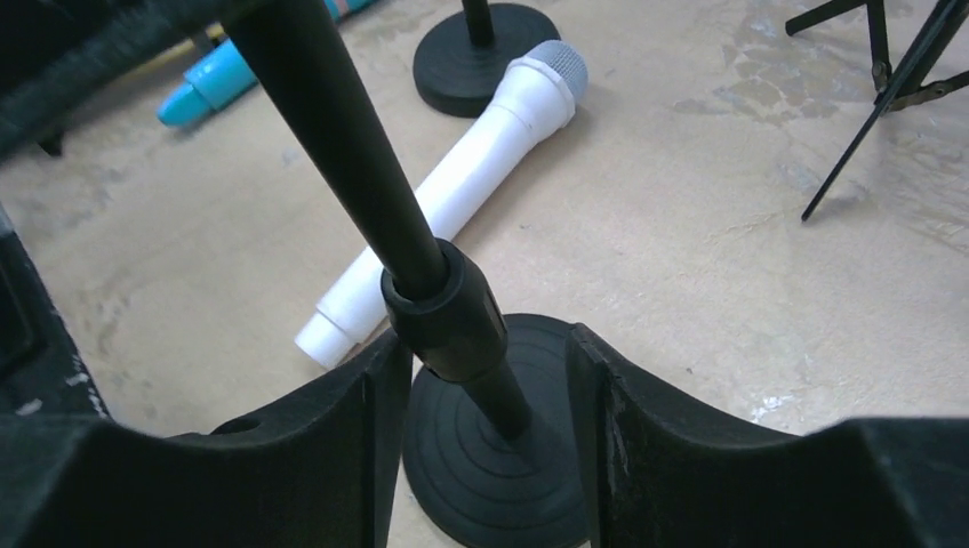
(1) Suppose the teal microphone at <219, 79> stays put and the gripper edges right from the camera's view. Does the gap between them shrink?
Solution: no
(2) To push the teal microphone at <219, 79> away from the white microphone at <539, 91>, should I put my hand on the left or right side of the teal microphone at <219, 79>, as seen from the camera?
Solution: right
